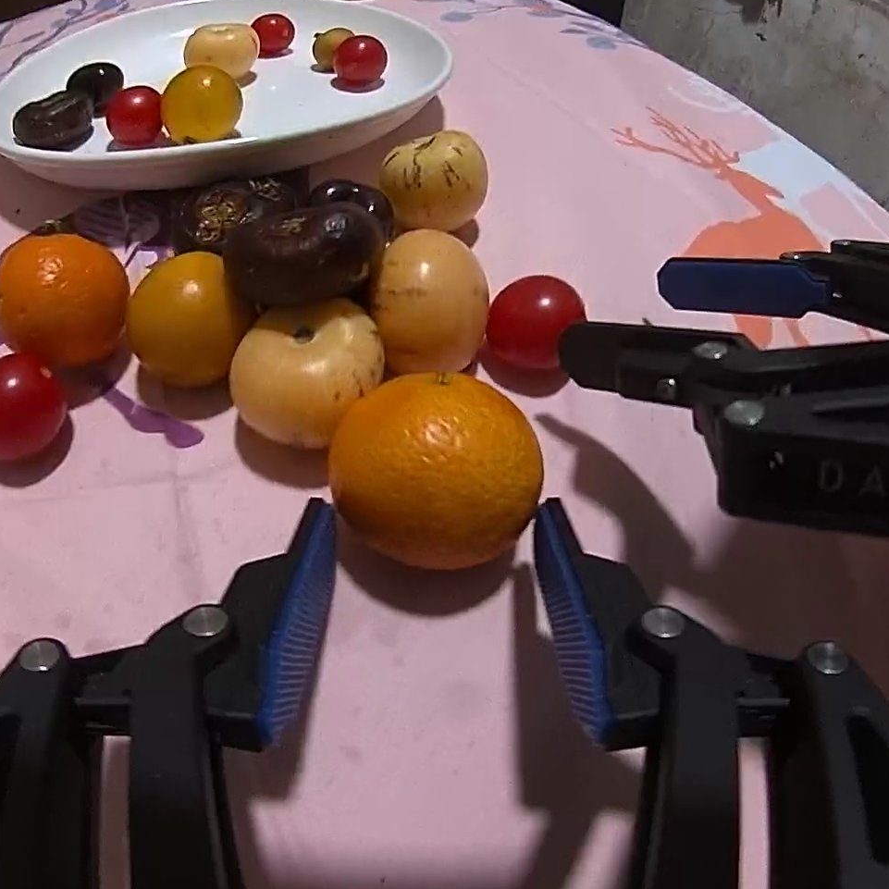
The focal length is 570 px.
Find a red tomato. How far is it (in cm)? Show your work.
Location: (534, 321)
Edge pixels: (520, 372), (549, 275)
Apparent size = √((549 − 520)² + (372 − 275)²) = 101 px
Physical size ≈ 3.1 cm
Distance = focal length × physical size / apparent size = 570 × 3.1 / 101 = 17.5 cm
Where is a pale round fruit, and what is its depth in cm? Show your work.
Location: (306, 369)
Edge pixels: (253, 429), (357, 305)
Apparent size = √((357 − 253)² + (429 − 305)²) = 162 px
Physical size ≈ 4.0 cm
Distance = focal length × physical size / apparent size = 570 × 4.0 / 162 = 14.1 cm
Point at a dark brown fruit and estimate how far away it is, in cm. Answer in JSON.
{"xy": [302, 253], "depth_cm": 12.9}
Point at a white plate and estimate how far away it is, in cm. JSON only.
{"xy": [291, 108], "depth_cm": 26.4}
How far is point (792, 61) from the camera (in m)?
1.11
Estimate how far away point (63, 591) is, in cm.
11.1
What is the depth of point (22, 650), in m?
0.06
